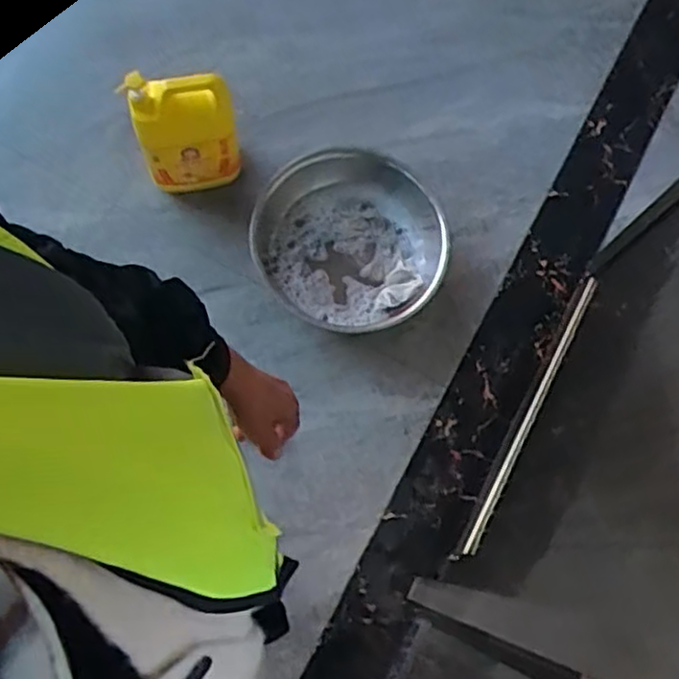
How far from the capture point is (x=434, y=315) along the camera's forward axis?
5.135 feet

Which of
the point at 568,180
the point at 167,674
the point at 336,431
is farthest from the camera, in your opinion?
the point at 568,180

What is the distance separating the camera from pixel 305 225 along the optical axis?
1.59 metres

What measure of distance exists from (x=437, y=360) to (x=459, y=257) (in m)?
0.24

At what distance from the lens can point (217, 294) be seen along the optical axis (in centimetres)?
159.1

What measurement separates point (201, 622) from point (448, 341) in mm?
1275

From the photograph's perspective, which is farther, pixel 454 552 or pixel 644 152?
pixel 644 152

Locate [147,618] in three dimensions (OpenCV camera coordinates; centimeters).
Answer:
(-7.4, 10.7, 27.2)

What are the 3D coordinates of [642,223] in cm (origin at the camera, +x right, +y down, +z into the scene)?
(56.6, -21.6, 132.6)

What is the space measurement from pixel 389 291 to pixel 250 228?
1.071 ft

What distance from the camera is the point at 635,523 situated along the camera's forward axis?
28.60 inches

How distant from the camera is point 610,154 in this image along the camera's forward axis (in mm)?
1730

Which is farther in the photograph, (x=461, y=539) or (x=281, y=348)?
(x=281, y=348)

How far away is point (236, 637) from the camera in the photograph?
34.4 cm

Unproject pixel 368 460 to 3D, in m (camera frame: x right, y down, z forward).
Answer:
(0.060, 0.248, 1.446)

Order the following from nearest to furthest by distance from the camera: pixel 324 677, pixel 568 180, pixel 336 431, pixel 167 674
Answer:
pixel 167 674 < pixel 324 677 < pixel 336 431 < pixel 568 180

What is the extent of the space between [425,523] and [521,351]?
0.43 metres

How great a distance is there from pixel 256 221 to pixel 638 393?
2.738 ft

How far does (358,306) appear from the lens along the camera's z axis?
1548 millimetres

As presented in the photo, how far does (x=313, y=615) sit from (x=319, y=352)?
1.694 feet

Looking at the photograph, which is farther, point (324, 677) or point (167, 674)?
point (324, 677)

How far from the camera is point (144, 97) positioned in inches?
53.50

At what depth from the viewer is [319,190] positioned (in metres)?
1.62
